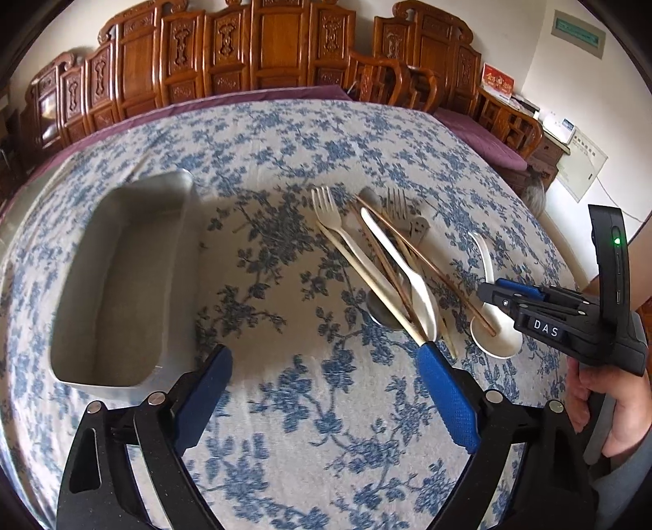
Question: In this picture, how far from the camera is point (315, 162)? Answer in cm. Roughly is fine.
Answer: 32 cm

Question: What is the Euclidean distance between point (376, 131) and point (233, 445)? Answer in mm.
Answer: 513 mm

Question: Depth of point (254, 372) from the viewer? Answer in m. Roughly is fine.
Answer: 0.17 m

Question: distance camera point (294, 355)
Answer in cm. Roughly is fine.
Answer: 18 cm

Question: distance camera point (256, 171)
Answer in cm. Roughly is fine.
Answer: 30 cm

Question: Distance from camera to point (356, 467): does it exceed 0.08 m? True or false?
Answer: true

